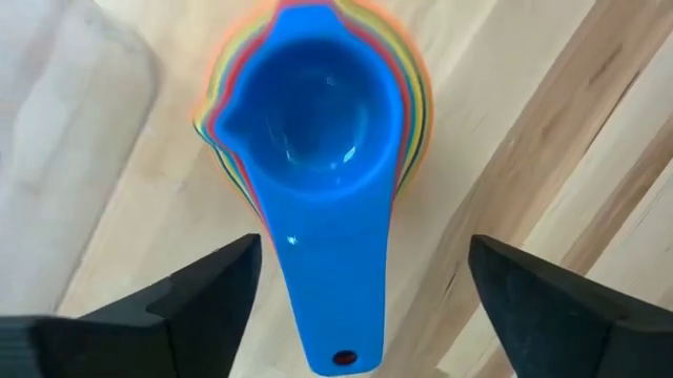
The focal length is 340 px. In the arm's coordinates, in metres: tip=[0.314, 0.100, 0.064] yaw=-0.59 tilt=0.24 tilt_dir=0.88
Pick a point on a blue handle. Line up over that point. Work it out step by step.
Blue handle: pixel (331, 305)
Going straight down, the gripper lands at: (368, 247)
Gap right in the image ≈ -0.013 m
Gap up in the image ≈ -0.022 m
Image right, in the arm's axes = (cos(yaw), sin(yaw)) = (cos(-0.59), sin(-0.59)) = (0.831, -0.556)
Image up, in the arm's axes = (-sin(yaw), cos(yaw)) = (0.556, 0.831)
Move = gap right × image right + gap up × image up = -0.013 × (0.831, -0.556) + (-0.022) × (0.556, 0.831) = (-0.023, -0.011) m
New position = tip + move = (0.314, 0.100) + (-0.023, -0.011) = (0.291, 0.089) m
Distance to move = √((-0.023)² + (-0.011)²) = 0.025 m
Lined up already (within 0.02 m)? 0.025 ≥ 0.02, so no
